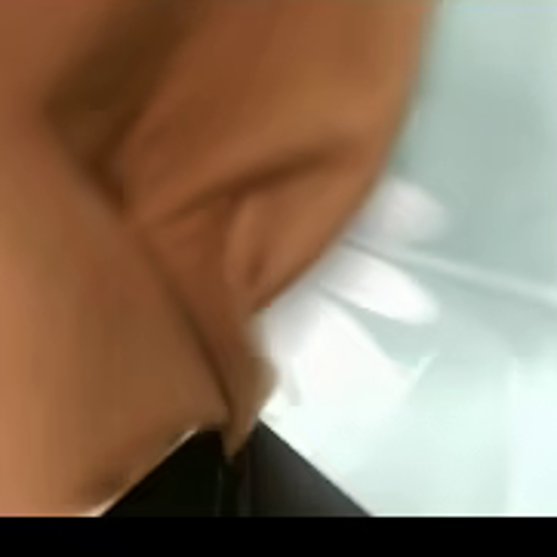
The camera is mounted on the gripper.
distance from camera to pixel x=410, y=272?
0.165 m
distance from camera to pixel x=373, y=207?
0.165 m
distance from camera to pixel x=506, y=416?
0.167 m
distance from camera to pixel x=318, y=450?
0.210 m
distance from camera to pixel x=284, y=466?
0.155 m
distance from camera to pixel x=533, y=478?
0.170 m
